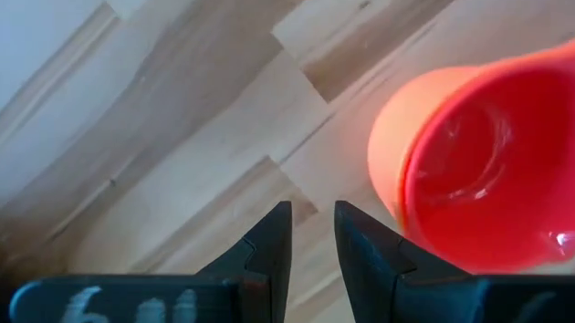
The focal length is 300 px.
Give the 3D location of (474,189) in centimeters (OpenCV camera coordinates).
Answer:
(9.3, 1.4, 14.5)

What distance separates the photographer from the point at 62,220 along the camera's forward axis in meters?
0.161

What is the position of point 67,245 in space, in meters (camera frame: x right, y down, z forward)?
(-0.124, 0.048, 0.165)

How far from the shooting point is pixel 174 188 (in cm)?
15.8

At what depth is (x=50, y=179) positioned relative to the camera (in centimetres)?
15.3

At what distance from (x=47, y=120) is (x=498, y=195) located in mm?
221

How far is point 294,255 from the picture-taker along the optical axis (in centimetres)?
17.4

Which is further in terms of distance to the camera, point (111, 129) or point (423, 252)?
point (111, 129)

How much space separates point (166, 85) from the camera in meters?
0.142

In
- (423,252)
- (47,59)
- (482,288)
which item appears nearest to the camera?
(482,288)

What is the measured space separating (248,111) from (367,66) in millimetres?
62

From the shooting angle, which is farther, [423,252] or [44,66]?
[44,66]

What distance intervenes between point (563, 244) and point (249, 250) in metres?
0.126

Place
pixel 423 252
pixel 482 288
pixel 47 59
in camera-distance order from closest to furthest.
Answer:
pixel 482 288, pixel 423 252, pixel 47 59

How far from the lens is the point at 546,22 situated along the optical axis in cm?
14.1

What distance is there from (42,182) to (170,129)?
75mm

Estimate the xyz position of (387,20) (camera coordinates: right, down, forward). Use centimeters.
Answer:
(4.7, -6.6, 13.7)

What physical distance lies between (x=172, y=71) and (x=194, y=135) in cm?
3.2

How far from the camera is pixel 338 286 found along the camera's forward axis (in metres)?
0.183

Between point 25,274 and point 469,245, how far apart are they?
0.235m

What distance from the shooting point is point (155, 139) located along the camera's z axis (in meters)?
0.149

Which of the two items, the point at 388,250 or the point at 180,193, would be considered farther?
the point at 180,193

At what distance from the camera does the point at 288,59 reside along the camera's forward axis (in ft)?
0.462
